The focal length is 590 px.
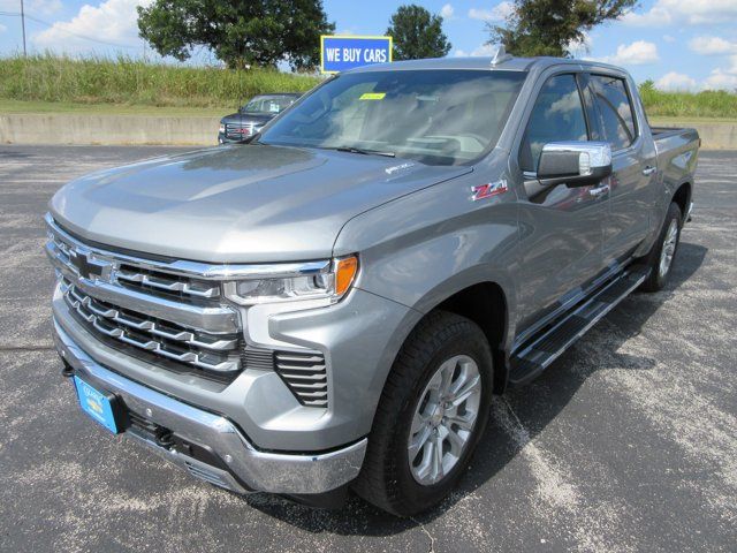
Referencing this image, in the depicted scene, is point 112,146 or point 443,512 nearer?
point 443,512

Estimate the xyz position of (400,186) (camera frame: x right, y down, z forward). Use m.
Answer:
(0.12, -0.35, 2.28)

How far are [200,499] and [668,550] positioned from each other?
1.96 m

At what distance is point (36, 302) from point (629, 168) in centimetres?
471

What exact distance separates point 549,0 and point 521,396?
29.0 metres

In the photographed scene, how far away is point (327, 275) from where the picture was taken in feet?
6.12

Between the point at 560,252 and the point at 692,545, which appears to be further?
the point at 560,252

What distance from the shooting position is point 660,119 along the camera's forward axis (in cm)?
2397

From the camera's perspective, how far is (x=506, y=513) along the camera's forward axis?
2518mm

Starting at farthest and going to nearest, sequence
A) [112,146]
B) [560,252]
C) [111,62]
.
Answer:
[111,62]
[112,146]
[560,252]

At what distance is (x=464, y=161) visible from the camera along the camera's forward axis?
2697 mm

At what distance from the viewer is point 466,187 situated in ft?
8.00

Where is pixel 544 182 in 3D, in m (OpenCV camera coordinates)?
(0.85, -0.46, 2.84)

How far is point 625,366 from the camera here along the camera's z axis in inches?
156

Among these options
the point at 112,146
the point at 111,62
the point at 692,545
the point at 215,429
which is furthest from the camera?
the point at 111,62

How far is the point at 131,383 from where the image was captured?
215 cm

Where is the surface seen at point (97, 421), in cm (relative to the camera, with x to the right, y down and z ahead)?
(-110, 59, 238)

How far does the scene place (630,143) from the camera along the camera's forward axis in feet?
13.8

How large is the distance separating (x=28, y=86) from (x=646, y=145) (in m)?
25.0

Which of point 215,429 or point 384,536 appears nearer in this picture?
point 215,429

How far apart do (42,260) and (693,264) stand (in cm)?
694

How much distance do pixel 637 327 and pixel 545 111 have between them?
2255 millimetres

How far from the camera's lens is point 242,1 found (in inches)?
1620
